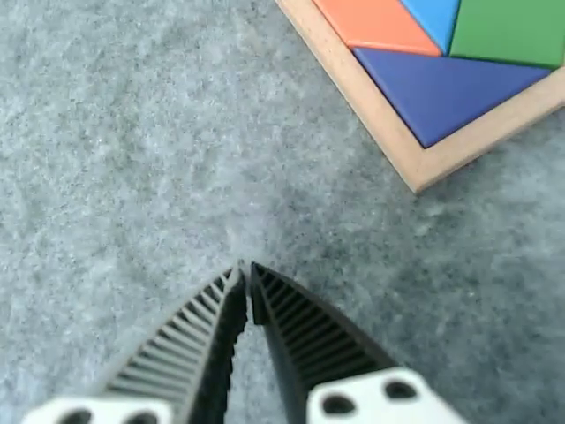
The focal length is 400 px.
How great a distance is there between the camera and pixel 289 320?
10.0 cm

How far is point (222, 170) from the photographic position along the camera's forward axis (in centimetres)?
16.4

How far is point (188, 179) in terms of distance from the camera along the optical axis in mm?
166

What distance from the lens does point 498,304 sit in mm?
134

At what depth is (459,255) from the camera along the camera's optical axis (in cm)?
13.9

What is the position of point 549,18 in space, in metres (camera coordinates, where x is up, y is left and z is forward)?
(0.068, -0.094, 0.139)

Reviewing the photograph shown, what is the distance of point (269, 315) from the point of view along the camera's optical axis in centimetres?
10.4

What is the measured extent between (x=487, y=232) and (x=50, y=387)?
17.9 cm

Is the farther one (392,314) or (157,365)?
(392,314)

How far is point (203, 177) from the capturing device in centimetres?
16.5

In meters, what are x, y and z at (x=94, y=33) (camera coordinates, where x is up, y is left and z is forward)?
(0.086, 0.089, 0.191)

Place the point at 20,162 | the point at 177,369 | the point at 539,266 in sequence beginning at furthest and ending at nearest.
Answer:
the point at 20,162 → the point at 539,266 → the point at 177,369

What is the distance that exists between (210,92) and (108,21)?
6.8 cm

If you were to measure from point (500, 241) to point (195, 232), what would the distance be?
11.2cm

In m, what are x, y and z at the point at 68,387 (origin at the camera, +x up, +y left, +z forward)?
(-0.070, 0.086, 0.161)

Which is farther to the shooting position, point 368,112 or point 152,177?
point 152,177

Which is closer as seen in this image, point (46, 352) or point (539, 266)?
point (539, 266)

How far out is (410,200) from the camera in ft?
0.478

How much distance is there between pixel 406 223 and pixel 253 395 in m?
0.083

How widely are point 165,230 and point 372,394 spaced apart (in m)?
0.115

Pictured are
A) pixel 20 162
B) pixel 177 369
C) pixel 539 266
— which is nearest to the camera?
pixel 177 369

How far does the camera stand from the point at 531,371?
0.421 feet

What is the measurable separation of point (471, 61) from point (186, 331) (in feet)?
0.424
